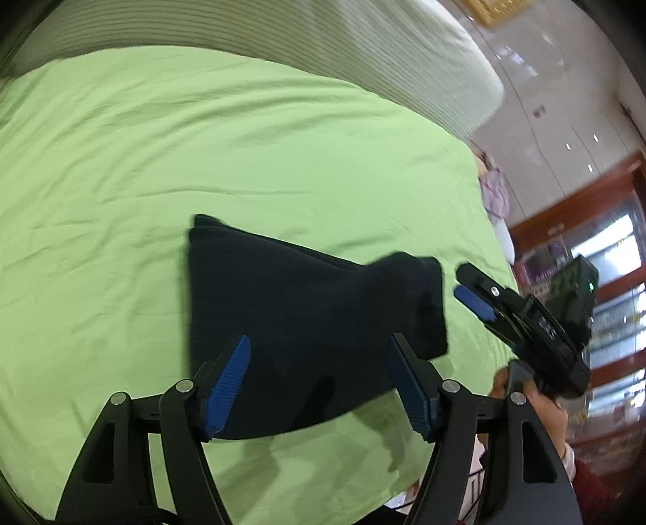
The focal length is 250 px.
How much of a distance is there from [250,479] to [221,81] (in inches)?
18.99

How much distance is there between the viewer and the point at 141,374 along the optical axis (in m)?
0.16

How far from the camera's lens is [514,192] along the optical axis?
54.37 inches

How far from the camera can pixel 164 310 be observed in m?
0.19

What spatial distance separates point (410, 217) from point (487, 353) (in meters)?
0.30

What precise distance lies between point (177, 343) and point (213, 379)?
14.2 centimetres

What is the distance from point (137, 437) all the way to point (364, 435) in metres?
0.24

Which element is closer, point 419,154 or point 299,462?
point 299,462

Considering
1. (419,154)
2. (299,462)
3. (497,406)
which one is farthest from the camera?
(419,154)

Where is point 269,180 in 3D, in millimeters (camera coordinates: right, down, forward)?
(-58, -110, 285)

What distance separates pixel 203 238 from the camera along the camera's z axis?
20.2cm

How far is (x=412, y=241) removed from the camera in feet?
1.18

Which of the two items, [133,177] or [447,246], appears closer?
[133,177]

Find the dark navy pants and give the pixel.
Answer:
(307,319)

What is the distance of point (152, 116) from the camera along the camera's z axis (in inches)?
8.30

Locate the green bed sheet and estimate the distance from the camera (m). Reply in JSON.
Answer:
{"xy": [202, 162], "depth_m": 0.244}

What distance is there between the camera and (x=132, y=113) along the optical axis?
0.19 metres

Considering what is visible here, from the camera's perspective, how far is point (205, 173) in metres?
0.24

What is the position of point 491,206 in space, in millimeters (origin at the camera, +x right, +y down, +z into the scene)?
(925, -341, 1061)
